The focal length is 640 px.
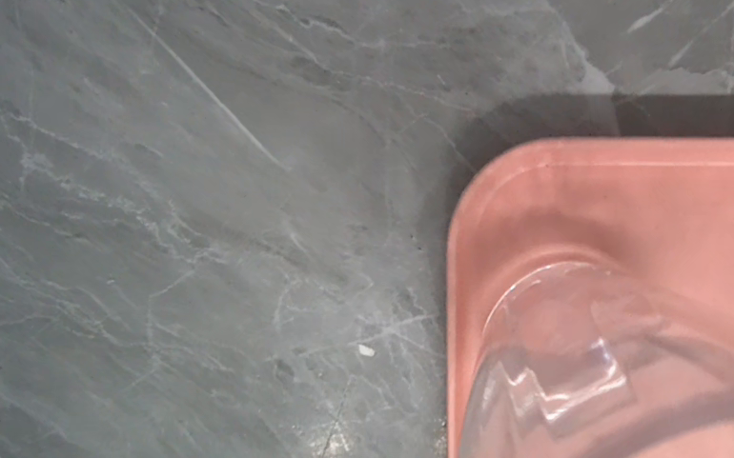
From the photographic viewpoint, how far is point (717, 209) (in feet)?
0.64

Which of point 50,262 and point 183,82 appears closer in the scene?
point 183,82

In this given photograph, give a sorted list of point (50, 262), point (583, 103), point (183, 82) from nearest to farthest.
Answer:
point (583, 103)
point (183, 82)
point (50, 262)

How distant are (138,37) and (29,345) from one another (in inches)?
4.35

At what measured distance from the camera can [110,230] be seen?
236mm

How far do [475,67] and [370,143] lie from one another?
4.2 cm

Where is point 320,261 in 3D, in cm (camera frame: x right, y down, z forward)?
(-1.4, 1.0, 22.6)

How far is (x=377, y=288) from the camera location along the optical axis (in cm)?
22.4

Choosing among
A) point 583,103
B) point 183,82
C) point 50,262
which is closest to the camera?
point 583,103

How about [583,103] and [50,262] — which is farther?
[50,262]

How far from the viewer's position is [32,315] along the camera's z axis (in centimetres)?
24.7

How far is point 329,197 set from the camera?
220 mm

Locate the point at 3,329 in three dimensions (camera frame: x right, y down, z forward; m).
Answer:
(-0.124, 0.033, 0.250)

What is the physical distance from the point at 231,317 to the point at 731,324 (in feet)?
0.57

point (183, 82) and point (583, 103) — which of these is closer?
point (583, 103)

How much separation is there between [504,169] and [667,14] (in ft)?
0.23

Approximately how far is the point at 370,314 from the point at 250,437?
0.06 meters

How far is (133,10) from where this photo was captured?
0.22m

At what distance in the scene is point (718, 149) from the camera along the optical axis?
0.618ft

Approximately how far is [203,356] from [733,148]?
0.19 m

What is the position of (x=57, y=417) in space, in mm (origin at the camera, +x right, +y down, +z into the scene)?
(-108, 64, 254)

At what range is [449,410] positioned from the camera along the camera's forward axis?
0.742ft

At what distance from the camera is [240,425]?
9.59 inches
